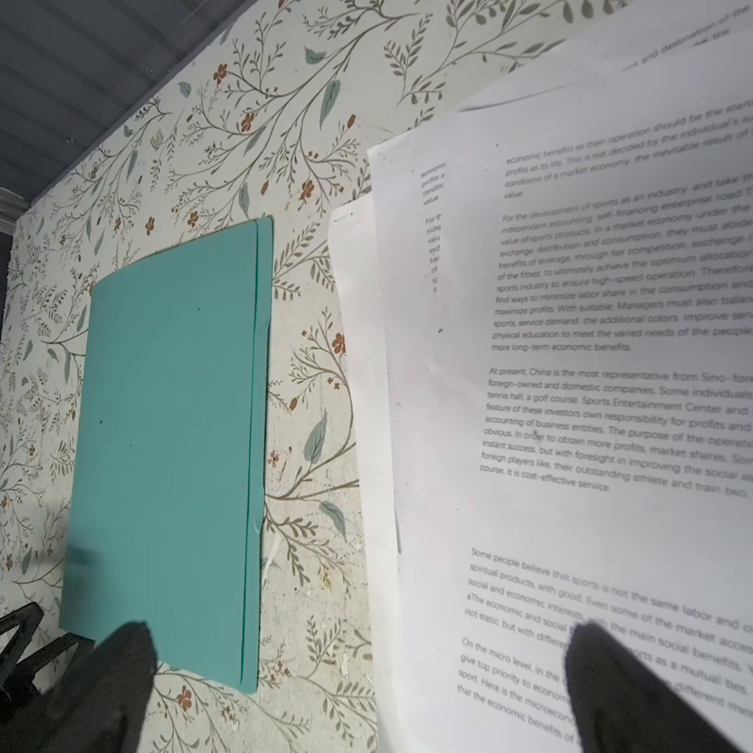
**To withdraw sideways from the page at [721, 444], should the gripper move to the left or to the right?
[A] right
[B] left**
[B] left

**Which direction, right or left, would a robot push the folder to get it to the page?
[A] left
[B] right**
[B] right

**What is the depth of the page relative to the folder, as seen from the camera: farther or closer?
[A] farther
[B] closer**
[B] closer

